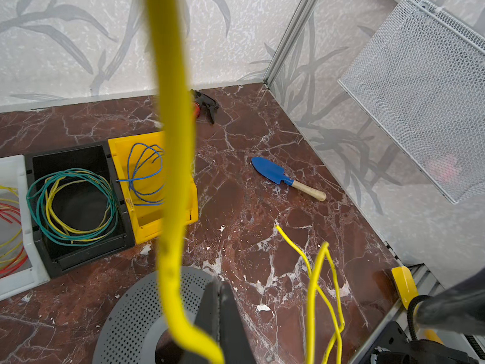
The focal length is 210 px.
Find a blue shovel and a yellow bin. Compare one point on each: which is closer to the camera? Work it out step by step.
Blue shovel: at (272, 171), depth ≈ 57.7 cm
Yellow bin: at (145, 215), depth ≈ 42.3 cm
Comparison: 42.3 < 57.7
Closer to the camera: yellow bin
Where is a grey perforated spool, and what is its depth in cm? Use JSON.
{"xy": [134, 327], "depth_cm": 28.3}
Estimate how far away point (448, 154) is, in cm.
42.2
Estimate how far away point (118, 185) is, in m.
0.36
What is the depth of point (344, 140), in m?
0.67
